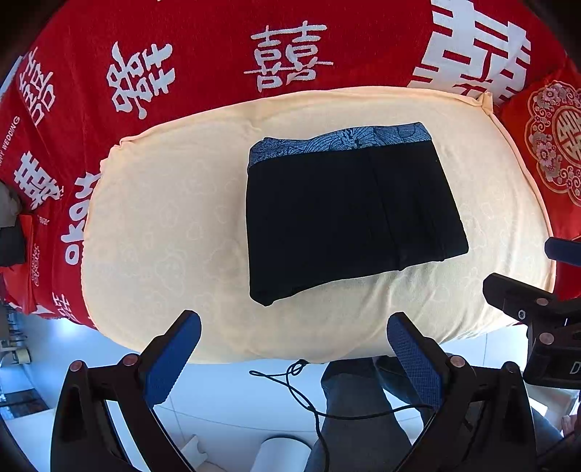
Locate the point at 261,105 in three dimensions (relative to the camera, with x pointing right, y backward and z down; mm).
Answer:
(-61, -386, -290)

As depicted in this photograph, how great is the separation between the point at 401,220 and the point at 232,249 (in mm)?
256

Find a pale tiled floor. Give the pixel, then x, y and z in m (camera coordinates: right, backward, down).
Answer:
(224,399), at (-0.300, -0.812, 0.682)

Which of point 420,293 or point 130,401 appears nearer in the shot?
point 130,401

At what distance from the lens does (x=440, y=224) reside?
0.23m

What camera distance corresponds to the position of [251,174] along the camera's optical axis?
288 mm

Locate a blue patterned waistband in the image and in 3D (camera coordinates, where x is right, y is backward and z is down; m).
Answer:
(350, 139), at (0.080, -0.276, -0.148)

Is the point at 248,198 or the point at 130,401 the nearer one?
the point at 130,401

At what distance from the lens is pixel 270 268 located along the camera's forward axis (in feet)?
0.87

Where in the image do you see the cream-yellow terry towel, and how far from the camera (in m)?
(163, 225), 0.381 m

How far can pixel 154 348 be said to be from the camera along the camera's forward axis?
75 mm

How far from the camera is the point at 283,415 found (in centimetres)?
78.1

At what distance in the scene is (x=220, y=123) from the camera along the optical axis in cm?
41.8

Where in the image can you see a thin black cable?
(301, 392)

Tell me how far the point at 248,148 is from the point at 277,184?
0.18 metres

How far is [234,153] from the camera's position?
1.305 ft

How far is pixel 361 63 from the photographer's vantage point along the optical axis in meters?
0.30

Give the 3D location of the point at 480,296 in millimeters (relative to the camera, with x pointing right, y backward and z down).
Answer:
(323, -277, 82)

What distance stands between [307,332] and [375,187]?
0.753ft

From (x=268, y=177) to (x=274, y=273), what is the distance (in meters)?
0.12

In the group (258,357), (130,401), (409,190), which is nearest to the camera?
(130,401)
